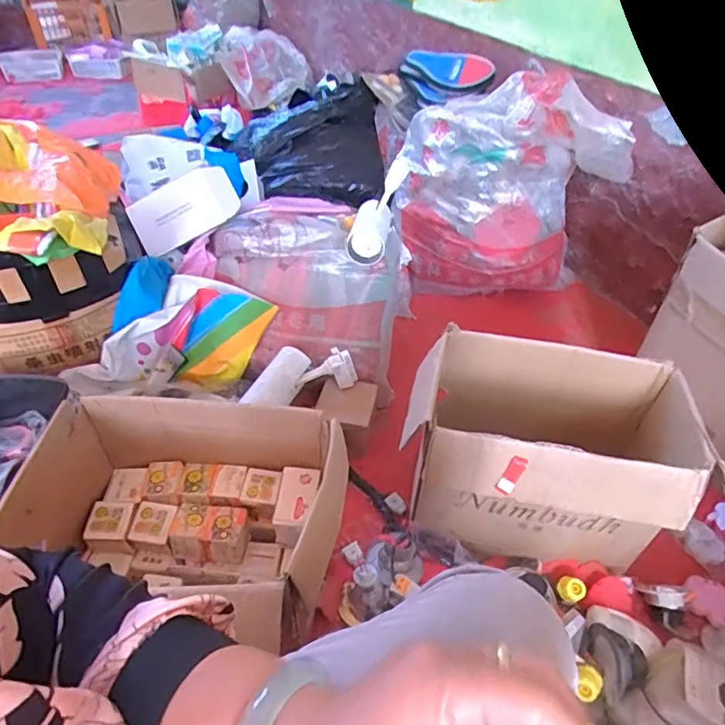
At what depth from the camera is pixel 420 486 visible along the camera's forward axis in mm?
793

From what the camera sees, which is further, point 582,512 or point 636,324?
point 636,324

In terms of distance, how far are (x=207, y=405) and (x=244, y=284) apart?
53.3 cm

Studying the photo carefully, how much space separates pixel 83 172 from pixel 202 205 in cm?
25.8

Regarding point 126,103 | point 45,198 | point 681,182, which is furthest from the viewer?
point 126,103

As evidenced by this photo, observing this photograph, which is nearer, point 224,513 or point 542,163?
point 224,513

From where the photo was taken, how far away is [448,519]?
0.836 metres

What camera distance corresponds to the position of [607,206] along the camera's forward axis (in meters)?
1.395

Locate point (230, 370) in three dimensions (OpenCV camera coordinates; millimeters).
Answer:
(-272, 17, 1080)

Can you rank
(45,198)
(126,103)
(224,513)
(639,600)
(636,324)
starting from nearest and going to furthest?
1. (224,513)
2. (639,600)
3. (45,198)
4. (636,324)
5. (126,103)

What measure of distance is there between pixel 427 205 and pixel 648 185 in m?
0.551

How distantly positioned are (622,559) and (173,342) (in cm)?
90.0

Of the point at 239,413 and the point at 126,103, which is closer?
the point at 239,413

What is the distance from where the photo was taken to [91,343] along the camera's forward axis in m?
1.015

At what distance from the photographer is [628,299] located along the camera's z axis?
147.6 centimetres

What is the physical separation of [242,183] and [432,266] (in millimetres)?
555

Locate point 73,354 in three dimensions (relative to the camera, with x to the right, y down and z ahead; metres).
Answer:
(-0.559, -0.016, 1.015)

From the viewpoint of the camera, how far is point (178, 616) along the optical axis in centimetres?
27.4

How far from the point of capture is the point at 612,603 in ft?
2.744

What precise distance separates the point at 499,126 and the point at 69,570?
1.070 meters

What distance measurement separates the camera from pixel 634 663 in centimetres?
74.7

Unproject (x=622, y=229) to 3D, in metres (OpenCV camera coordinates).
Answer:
(0.697, -0.355, 1.405)

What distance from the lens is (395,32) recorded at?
6.234ft
